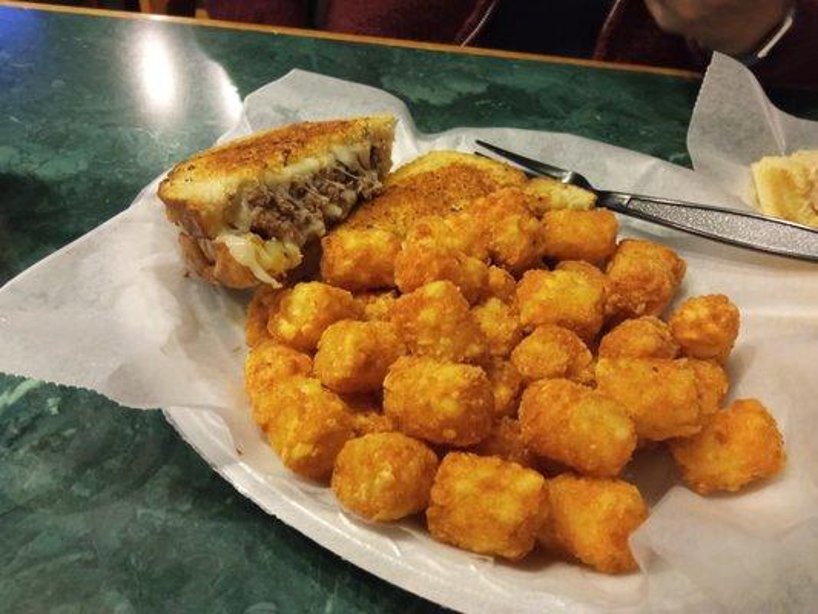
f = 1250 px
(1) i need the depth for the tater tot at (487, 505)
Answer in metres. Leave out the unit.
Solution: 0.314
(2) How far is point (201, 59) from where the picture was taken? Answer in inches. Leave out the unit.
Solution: 22.1
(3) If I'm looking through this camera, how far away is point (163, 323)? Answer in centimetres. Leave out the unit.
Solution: 36.5
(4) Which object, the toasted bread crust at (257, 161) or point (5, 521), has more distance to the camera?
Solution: toasted bread crust at (257, 161)
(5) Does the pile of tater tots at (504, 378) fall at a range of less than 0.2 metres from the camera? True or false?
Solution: False.
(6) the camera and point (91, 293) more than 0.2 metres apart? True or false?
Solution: True.
